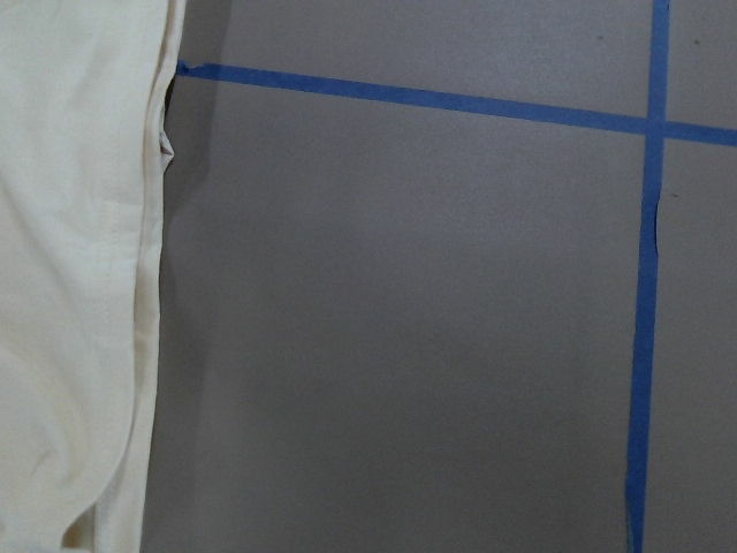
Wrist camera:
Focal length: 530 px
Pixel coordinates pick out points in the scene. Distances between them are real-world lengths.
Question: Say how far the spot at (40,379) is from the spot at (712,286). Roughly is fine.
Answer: around 344 millimetres

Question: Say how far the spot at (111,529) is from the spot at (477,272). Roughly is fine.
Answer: around 219 millimetres

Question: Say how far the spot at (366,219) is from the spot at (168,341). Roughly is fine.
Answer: around 120 millimetres

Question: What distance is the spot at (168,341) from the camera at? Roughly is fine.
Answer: around 273 millimetres

